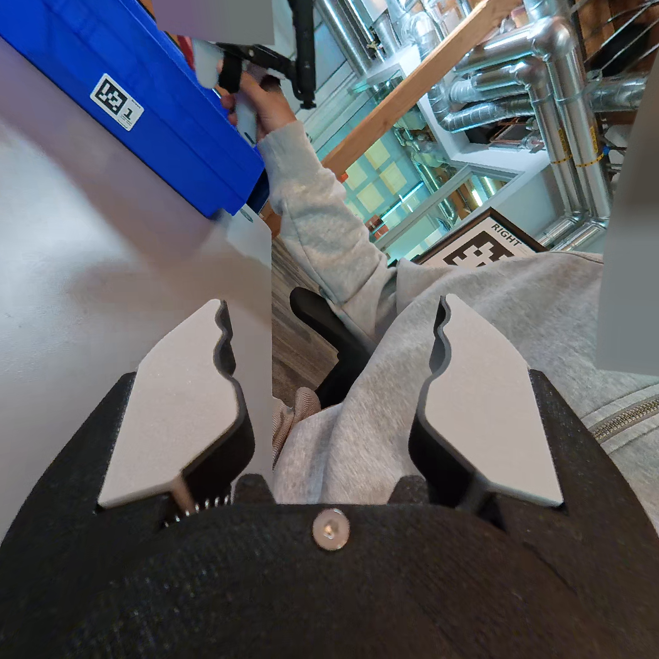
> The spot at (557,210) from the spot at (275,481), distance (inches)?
approximately 147.4 inches
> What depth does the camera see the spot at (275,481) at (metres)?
approximately 0.242 metres
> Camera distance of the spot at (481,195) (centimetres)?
approximately 419.1 centimetres
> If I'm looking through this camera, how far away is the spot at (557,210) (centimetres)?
approximately 292.5 centimetres
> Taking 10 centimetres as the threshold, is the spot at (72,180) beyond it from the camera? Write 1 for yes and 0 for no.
1
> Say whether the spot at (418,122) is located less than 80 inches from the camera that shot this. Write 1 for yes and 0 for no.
0
